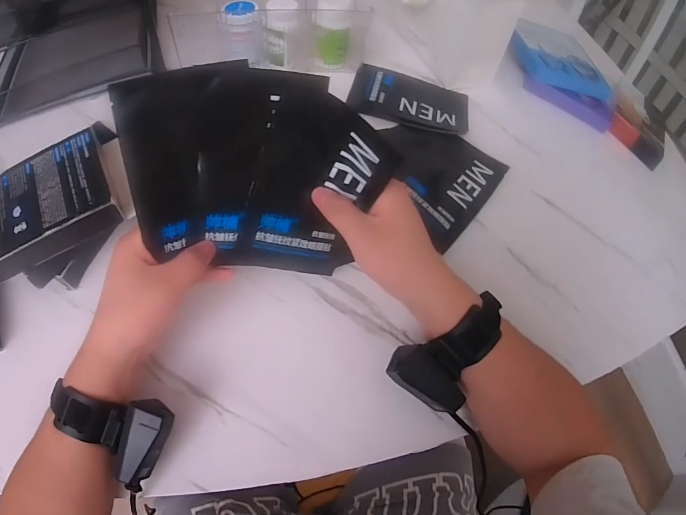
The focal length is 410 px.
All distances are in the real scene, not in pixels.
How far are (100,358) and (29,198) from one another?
0.568ft

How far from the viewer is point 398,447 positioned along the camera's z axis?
34.3cm

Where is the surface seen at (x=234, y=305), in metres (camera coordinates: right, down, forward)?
(-0.100, 0.045, 0.369)

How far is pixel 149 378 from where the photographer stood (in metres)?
0.33

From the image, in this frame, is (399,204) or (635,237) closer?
(399,204)

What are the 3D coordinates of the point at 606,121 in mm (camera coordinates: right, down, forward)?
(475, -230, 583)

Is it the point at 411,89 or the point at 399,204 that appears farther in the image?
the point at 411,89

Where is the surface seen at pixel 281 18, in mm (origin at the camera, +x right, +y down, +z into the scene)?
(-63, -300, 449)

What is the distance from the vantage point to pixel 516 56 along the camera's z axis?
23.42 inches

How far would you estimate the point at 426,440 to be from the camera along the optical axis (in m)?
0.35

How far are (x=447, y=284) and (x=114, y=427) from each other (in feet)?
0.93

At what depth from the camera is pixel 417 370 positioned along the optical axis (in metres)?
0.31

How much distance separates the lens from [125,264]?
271 mm

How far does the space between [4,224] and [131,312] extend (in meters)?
0.17

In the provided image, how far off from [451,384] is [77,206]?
348 mm

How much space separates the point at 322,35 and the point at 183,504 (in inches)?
26.38

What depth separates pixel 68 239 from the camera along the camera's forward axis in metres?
0.29

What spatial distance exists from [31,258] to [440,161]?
17.85 inches

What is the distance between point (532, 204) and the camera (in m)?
0.48

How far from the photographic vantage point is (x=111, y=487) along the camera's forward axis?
263 millimetres
